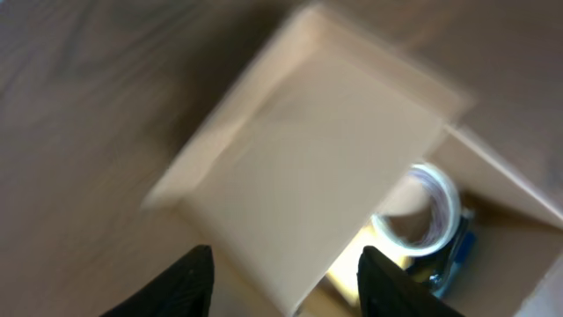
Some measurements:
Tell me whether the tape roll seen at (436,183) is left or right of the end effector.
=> Right
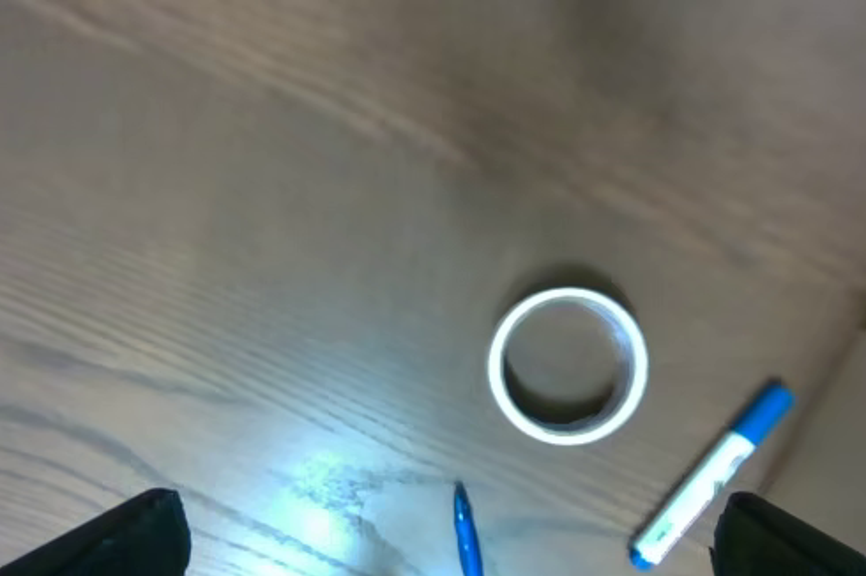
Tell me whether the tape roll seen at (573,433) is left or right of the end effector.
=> Right
